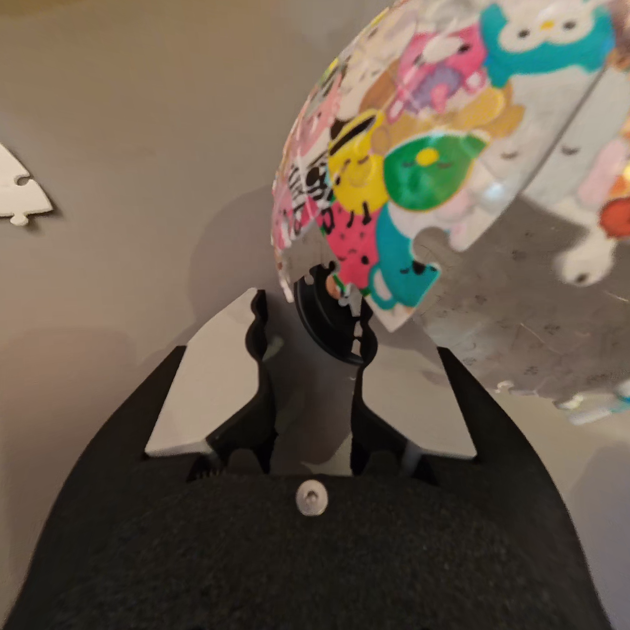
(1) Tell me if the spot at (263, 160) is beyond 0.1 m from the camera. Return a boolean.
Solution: True
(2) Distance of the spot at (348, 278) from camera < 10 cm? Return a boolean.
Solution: True
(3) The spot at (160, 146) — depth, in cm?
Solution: Approximately 14.7 cm
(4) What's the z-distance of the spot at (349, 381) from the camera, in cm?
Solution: Approximately 15.2 cm
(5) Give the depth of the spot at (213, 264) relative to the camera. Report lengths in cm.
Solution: Approximately 14.4 cm
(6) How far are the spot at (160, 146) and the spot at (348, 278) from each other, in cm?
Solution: Approximately 15.8 cm
